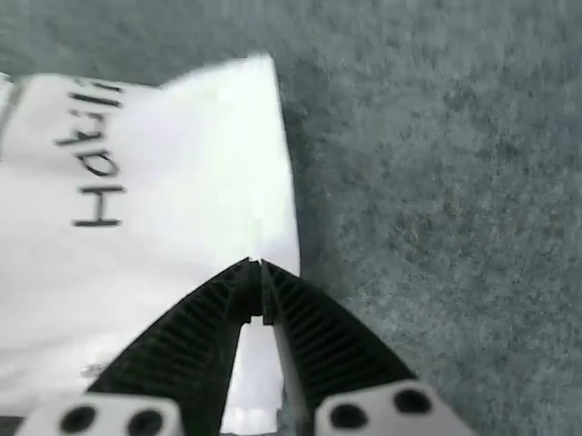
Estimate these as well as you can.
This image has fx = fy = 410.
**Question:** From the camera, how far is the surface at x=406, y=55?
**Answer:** About 7.4 inches from the camera.

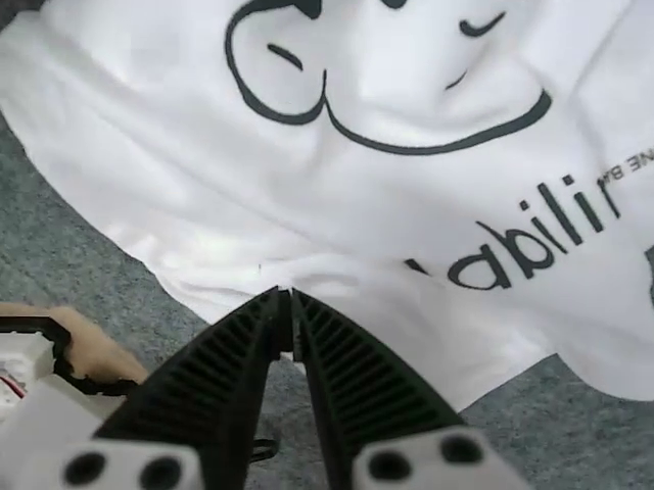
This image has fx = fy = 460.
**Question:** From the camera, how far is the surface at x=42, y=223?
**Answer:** About 7.7 inches from the camera.

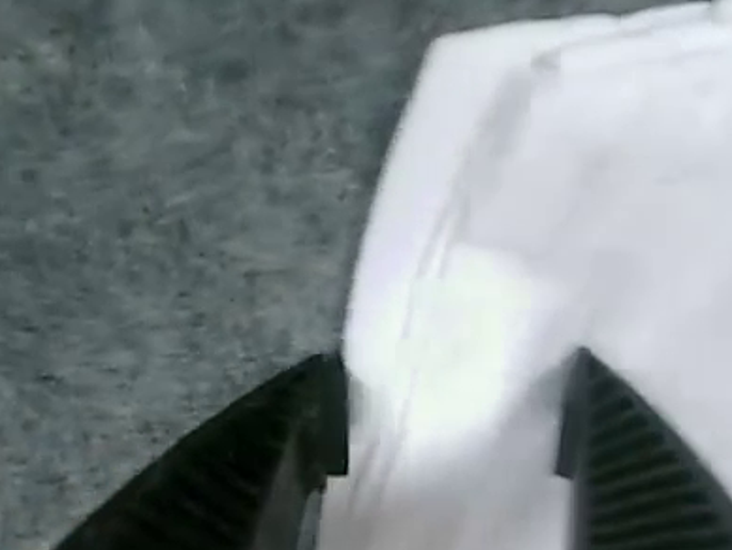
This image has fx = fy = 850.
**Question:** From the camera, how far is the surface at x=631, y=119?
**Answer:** About 4.0 inches from the camera.

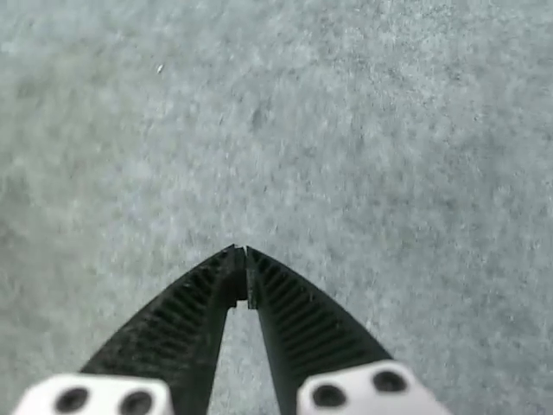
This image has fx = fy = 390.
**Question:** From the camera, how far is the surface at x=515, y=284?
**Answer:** About 9.0 inches from the camera.

